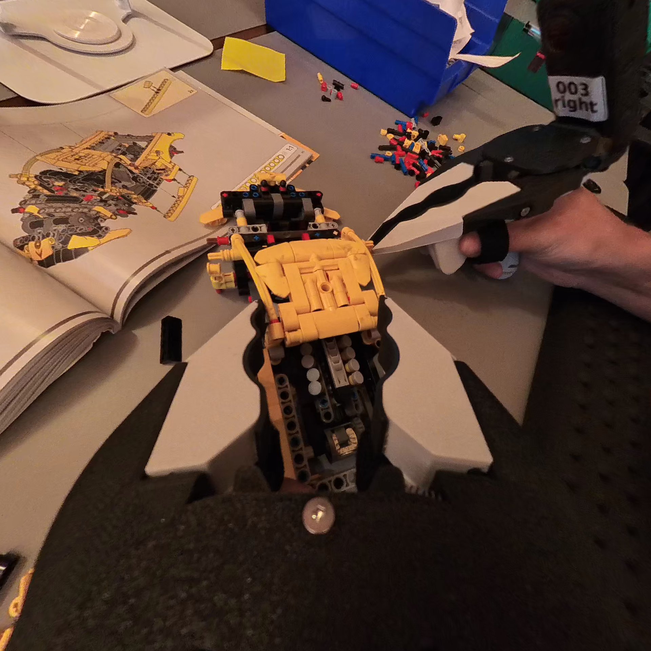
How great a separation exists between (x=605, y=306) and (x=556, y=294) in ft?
0.139

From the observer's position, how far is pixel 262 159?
0.923 feet

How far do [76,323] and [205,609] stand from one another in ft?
0.551

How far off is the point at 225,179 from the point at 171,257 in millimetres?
116

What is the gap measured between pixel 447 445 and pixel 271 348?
10.3cm

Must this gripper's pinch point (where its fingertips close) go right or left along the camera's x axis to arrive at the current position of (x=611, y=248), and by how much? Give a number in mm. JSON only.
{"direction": "right", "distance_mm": 225}

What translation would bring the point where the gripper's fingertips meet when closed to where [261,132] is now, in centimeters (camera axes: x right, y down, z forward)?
(-7.0, -19.7, 14.7)

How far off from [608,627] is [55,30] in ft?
1.737

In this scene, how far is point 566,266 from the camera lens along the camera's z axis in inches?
9.02

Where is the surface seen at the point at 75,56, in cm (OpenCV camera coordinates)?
(-25.6, -27.6, 28.0)

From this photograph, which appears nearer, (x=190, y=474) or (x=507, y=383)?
(x=190, y=474)

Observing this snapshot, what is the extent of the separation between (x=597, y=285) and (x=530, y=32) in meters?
0.883

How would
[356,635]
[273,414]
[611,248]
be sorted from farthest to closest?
1. [611,248]
2. [273,414]
3. [356,635]

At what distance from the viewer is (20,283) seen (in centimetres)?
15.3

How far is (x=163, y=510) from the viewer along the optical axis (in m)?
0.054

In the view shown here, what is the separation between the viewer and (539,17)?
0.158m

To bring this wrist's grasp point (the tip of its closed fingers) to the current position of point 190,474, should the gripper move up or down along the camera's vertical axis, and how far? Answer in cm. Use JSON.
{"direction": "down", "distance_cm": 4.7}

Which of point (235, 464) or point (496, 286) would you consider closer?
point (235, 464)

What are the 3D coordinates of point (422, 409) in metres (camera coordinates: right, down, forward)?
(0.027, 0.023, 0.075)

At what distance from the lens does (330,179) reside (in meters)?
0.294

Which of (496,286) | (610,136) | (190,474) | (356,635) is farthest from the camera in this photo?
(496,286)

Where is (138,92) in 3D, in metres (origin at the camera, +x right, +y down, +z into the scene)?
(-0.191, -0.239, 0.280)

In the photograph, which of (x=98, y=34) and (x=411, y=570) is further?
(x=98, y=34)

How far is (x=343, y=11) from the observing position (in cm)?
33.9

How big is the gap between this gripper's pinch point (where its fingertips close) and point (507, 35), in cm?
95.1

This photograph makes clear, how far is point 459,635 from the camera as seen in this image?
38 mm

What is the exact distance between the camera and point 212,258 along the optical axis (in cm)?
17.7
